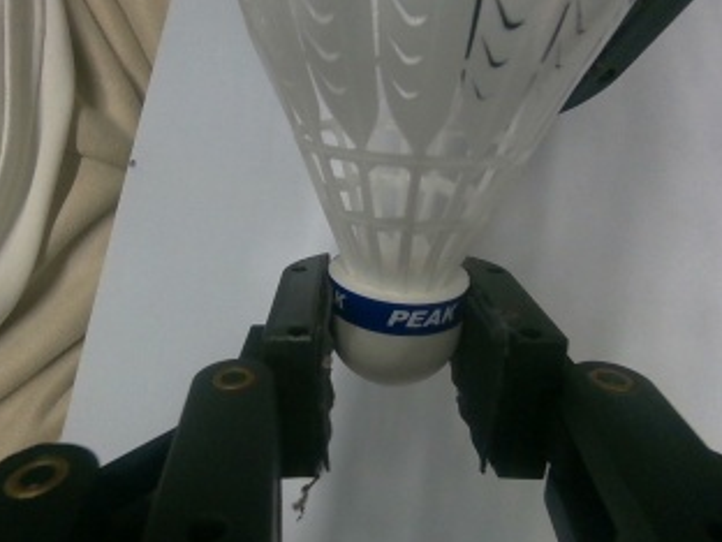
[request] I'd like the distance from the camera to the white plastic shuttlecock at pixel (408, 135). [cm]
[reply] It's about 6.0 centimeters away.
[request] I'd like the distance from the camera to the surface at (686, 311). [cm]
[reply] It's about 20.3 centimeters away.
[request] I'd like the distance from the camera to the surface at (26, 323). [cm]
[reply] It's about 21.4 centimeters away.
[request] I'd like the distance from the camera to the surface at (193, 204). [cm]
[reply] It's about 17.5 centimeters away.
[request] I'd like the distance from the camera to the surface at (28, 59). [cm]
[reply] It's about 20.0 centimeters away.
